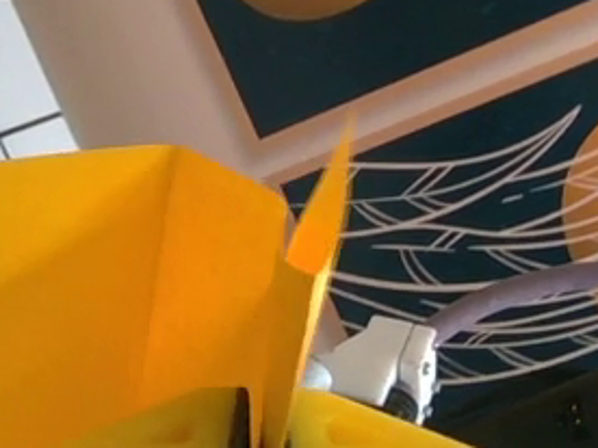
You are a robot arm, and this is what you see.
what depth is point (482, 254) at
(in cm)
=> 71.2 cm
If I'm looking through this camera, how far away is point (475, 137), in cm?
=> 68.6 cm
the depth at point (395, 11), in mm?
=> 670 mm
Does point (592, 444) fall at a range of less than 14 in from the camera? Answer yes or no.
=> yes
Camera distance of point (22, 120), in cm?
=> 59.7 cm
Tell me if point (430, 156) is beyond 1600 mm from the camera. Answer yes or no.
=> no
